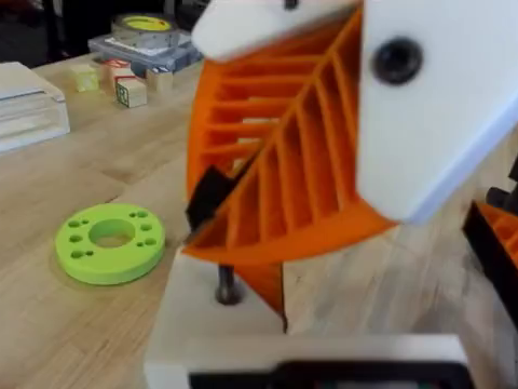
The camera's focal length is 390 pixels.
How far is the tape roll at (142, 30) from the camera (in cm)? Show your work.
True size ≈ 10.1 cm
Edge pixels: (112, 31), (174, 31)
Apparent size = 174 − 112 = 62 px
Distance from the camera = focal length × true size ÷ apparent size = 390 × 10.1 ÷ 62 = 63.5 cm
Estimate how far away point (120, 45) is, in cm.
66.1
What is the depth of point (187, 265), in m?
0.14
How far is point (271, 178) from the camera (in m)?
0.12
